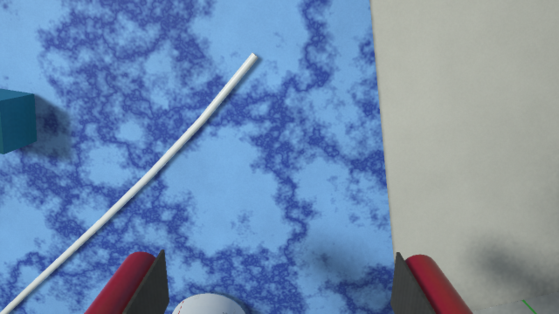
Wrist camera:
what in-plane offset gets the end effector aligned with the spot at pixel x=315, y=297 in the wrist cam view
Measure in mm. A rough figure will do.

right by 24 / down by 78

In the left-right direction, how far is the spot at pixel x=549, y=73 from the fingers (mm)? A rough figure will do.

right by 147

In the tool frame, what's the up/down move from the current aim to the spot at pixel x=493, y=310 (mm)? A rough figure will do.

down by 86

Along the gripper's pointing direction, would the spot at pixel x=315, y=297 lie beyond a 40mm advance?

Yes

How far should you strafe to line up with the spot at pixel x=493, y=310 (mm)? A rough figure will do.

right by 143

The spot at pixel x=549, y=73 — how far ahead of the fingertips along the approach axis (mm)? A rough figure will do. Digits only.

85

